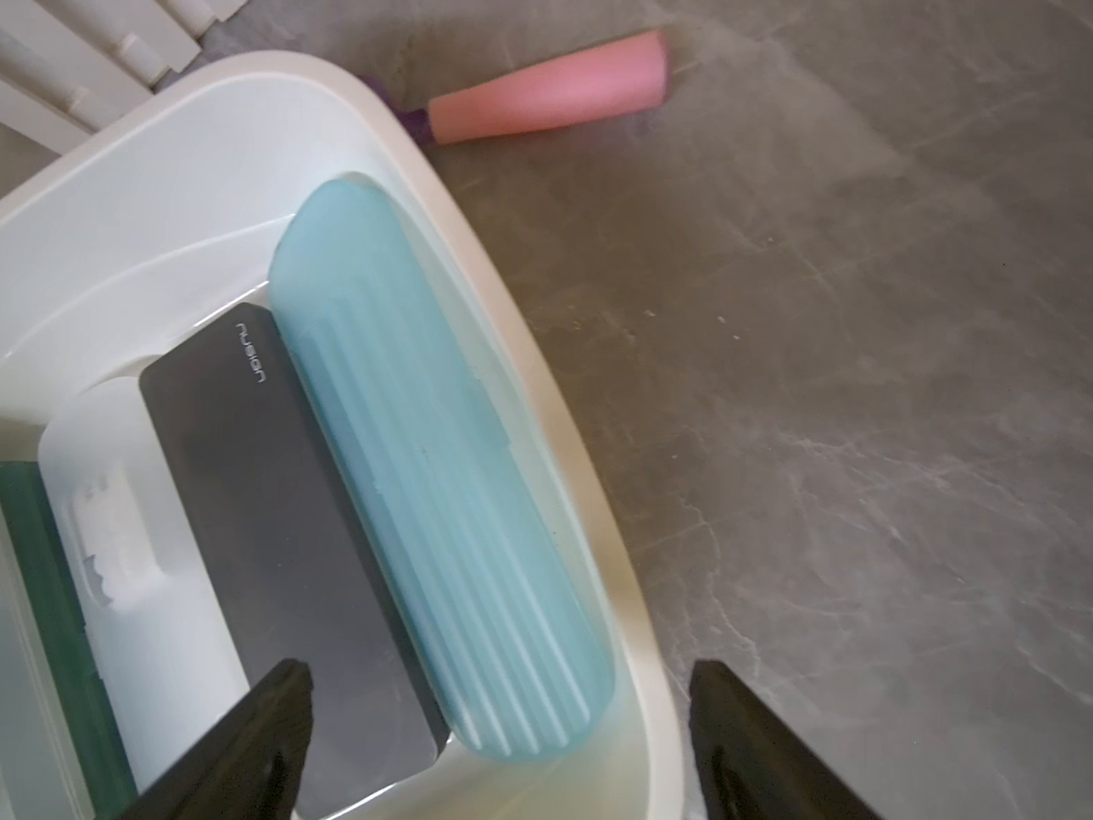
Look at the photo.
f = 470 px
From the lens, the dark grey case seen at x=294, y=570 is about 20.2 cm away.
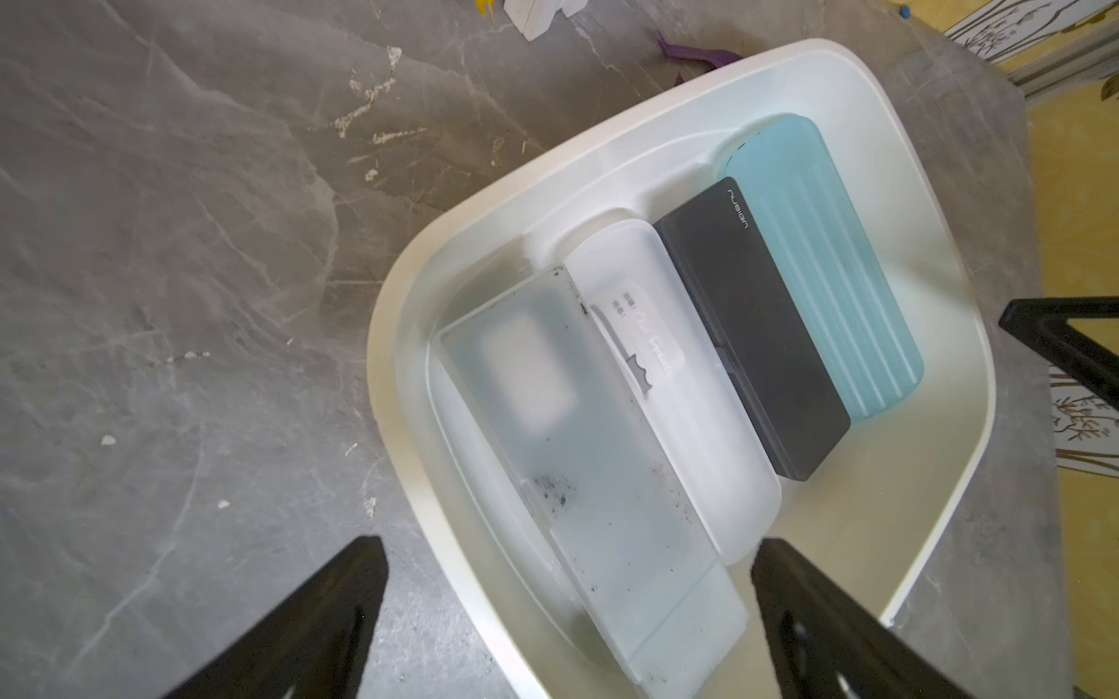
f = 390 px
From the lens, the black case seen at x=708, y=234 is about 26.1 cm away.
